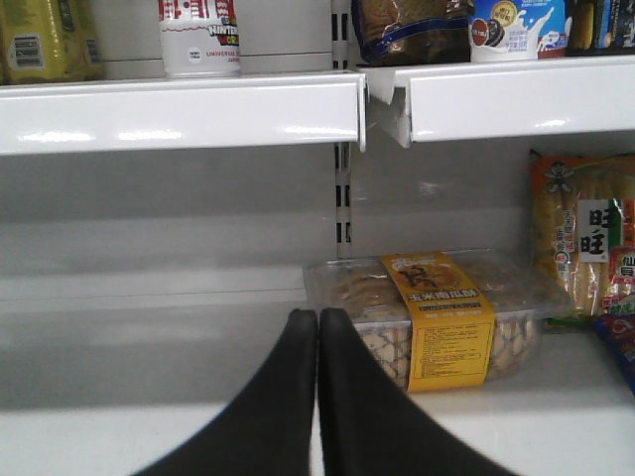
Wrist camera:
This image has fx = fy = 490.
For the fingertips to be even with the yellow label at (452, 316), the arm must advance 0.27 m.
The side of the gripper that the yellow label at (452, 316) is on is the right.
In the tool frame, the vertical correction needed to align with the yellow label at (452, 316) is 0.16 m down.
